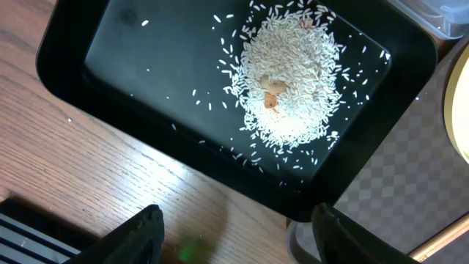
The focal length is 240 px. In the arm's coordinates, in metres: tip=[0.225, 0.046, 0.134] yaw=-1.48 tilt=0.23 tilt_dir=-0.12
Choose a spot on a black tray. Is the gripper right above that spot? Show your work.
Black tray: at (95, 61)
Spot straight below the gripper: (228, 133)
Offset right in the picture ~ -0.120 m
Offset up in the picture ~ 0.066 m
Picture right, in the arm's axes = (cos(yaw), sin(yaw)) = (cos(-1.48), sin(-1.48)) = (0.091, -0.996)
Picture up, in the arm's axes = (-sin(yaw), cos(yaw)) = (0.996, 0.091)
Move = offset right * picture right + offset up * picture up = -0.120 * (0.091, -0.996) + 0.066 * (0.996, 0.091) = (0.055, 0.126) m
Target = tip + move = (0.225, 0.046) + (0.055, 0.126) = (0.280, 0.172) m
Length of the move = sqrt(0.055**2 + 0.126**2) = 0.137 m
Lined up (within 0.02 m)? 0.137 >= 0.02, so no
